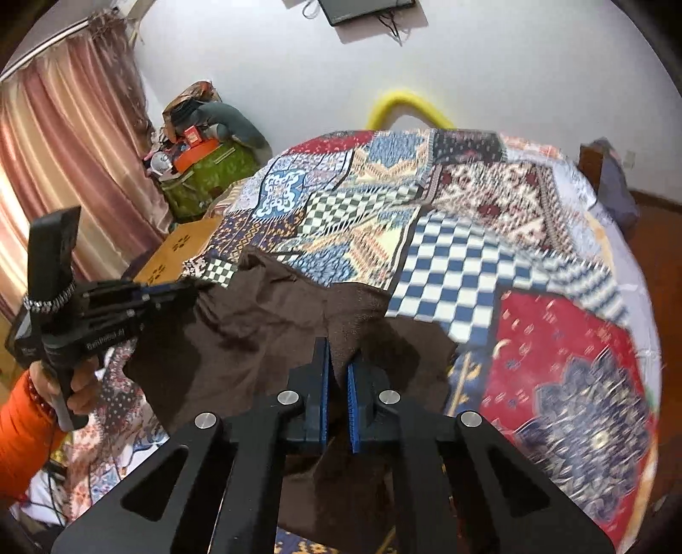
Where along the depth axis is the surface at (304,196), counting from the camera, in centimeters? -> Somewhere near 50 cm.
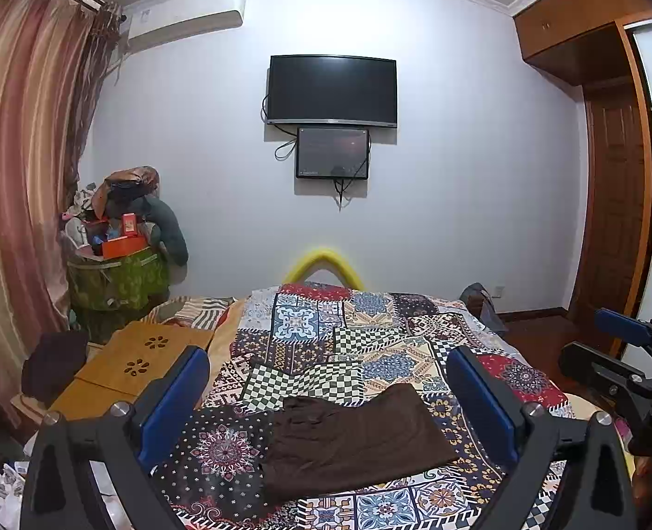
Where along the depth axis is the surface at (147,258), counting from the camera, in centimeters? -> Somewhere near 141 cm.
